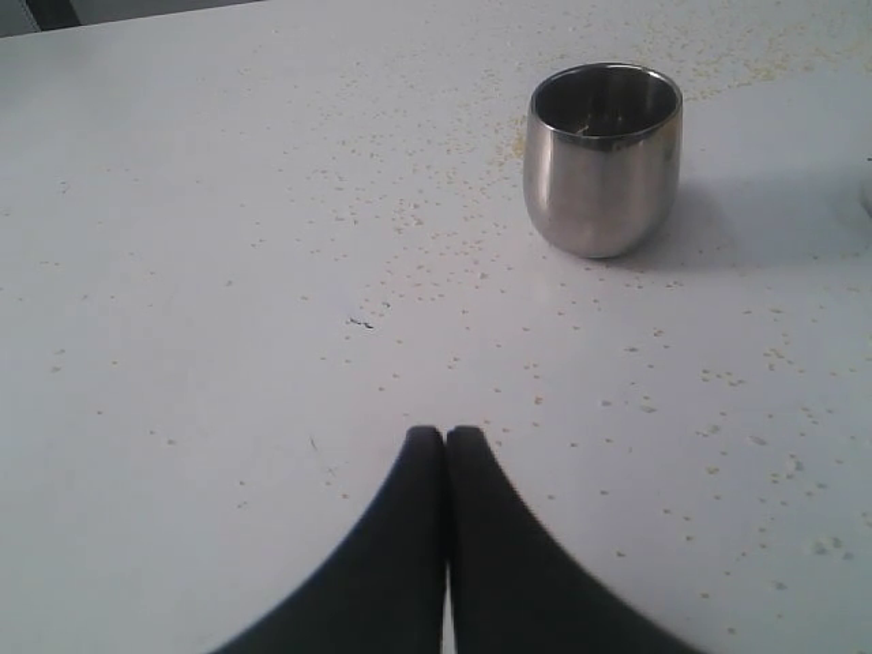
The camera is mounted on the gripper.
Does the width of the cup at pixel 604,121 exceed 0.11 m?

nope

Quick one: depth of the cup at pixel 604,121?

Estimated at 0.340 m.

